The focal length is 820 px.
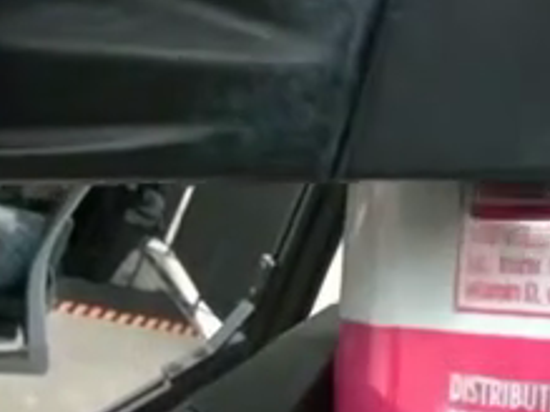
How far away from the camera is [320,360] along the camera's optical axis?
90 millimetres

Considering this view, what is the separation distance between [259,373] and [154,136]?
2.9 centimetres

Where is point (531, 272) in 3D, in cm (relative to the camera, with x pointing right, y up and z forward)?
(2.2, -0.6, 6.7)

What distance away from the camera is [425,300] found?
0.242 feet

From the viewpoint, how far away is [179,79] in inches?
2.77

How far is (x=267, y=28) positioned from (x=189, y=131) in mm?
11

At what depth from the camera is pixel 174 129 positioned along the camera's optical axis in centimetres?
7.1

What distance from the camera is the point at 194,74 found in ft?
0.229

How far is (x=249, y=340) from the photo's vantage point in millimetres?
623

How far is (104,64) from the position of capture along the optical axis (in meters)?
0.072

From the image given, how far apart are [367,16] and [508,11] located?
11mm

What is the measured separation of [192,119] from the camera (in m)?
0.070

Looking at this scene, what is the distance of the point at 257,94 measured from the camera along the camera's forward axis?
6.8 centimetres

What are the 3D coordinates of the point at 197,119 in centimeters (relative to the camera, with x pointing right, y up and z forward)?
(-0.6, 0.7, 7.0)

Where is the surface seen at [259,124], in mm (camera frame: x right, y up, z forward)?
(-1, 7, 68)
